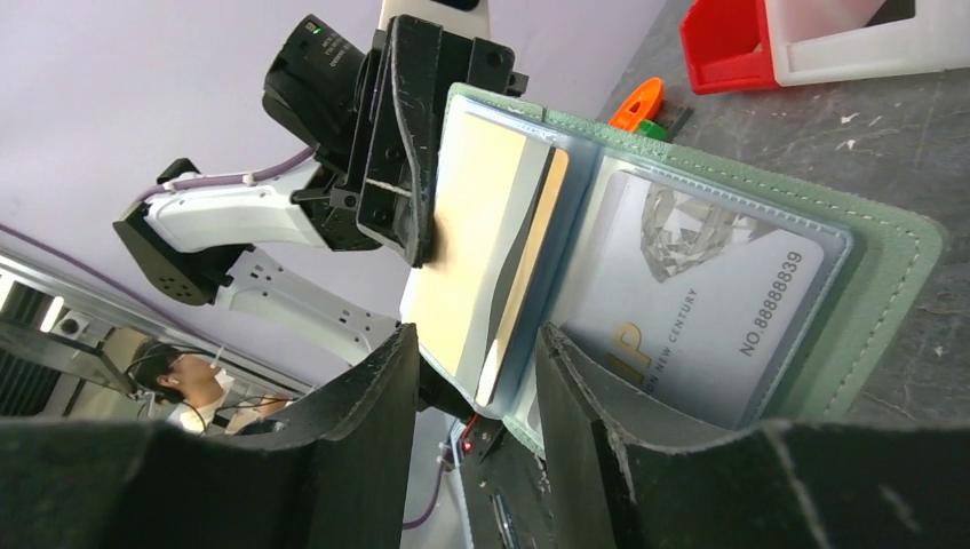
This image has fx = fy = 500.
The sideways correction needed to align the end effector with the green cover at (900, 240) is 8.0 cm right.
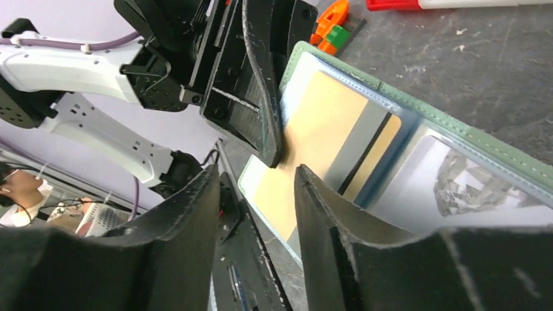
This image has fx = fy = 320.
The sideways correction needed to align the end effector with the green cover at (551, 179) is 9.2 cm right.
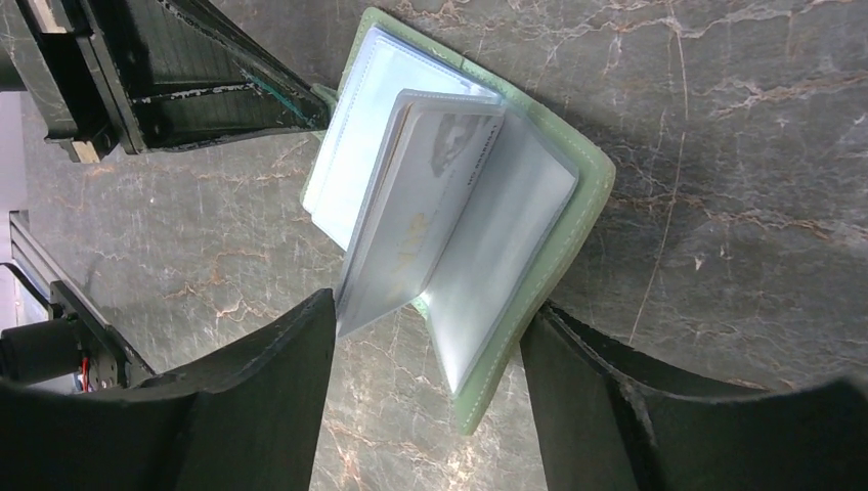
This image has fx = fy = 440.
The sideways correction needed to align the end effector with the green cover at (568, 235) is 4.1 cm right.
